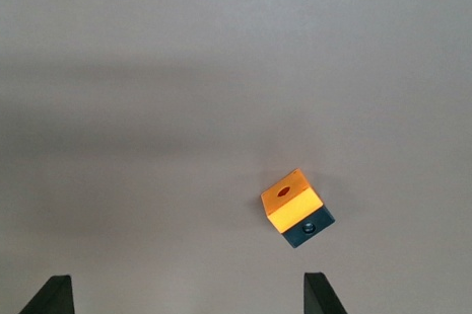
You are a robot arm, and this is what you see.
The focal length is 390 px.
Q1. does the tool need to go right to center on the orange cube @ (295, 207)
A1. Yep

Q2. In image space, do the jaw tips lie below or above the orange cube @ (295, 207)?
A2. The jaw tips appear below the orange cube @ (295, 207) in the photo.

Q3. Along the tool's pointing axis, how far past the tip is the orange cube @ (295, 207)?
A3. Around 36.1 cm to go.

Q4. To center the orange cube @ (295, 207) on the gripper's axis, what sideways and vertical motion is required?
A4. The gripper should go 12.4 cm right and 7.9 cm down.

